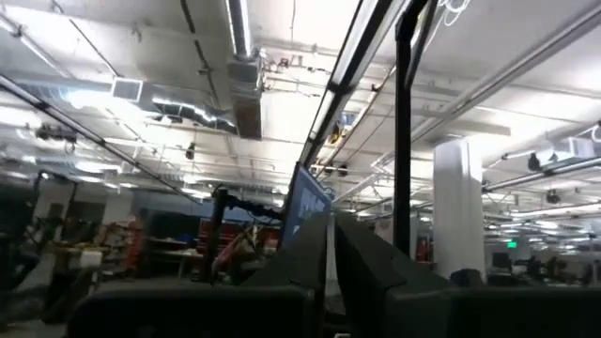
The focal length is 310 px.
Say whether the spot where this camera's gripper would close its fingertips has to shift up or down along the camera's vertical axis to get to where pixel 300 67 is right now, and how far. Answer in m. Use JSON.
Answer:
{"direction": "up", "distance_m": 1.020}

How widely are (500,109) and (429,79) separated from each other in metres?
0.952

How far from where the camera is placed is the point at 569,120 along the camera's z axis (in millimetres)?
3161

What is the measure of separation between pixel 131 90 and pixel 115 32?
2.288 ft

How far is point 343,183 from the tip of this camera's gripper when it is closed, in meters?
4.821

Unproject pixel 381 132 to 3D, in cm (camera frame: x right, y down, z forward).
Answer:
(97.8, -48.6, 378.8)

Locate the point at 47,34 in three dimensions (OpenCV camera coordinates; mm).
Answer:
(-2343, -1261, 2760)

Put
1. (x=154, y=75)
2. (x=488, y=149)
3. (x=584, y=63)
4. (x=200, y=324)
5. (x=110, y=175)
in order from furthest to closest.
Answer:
(x=110, y=175) > (x=488, y=149) > (x=154, y=75) > (x=584, y=63) > (x=200, y=324)

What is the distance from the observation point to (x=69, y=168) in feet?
14.248

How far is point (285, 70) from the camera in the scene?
9.787ft

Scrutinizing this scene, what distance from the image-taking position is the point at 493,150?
3.840 m

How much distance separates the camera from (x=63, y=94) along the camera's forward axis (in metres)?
3.254

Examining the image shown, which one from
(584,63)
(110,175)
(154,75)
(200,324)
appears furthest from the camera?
(110,175)

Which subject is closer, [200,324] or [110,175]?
[200,324]

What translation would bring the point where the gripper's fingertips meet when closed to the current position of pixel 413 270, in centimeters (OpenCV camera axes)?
(1.3, 0.2, -4.5)

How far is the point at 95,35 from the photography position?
2748 mm

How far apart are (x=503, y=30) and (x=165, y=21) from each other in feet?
8.821

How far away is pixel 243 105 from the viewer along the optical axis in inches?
126.33

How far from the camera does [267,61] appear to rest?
2.877 metres

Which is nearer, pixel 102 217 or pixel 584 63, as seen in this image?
pixel 584 63

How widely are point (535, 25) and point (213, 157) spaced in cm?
431.1

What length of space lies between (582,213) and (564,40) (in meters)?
3.428

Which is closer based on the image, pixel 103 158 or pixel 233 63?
pixel 233 63

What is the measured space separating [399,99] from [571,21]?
7.100 feet

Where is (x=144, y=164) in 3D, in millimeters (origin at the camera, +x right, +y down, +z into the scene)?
(-2471, -111, 4706)

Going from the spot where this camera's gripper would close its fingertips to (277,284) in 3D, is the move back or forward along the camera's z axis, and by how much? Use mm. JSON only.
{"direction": "back", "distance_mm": 52}

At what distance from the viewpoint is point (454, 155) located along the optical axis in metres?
3.589
